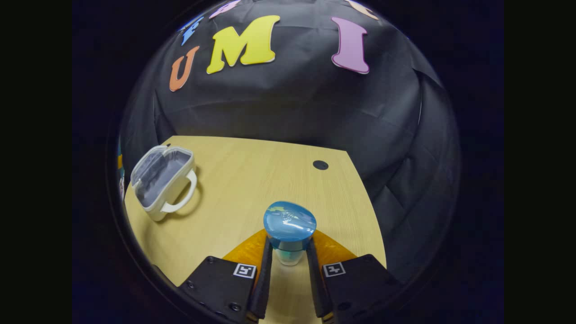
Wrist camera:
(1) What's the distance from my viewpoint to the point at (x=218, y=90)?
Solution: About 51.4 centimetres
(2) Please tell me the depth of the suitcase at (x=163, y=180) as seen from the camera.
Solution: About 35.0 centimetres
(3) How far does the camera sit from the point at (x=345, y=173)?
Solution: About 47.0 centimetres
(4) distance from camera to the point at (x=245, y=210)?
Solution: About 32.3 centimetres
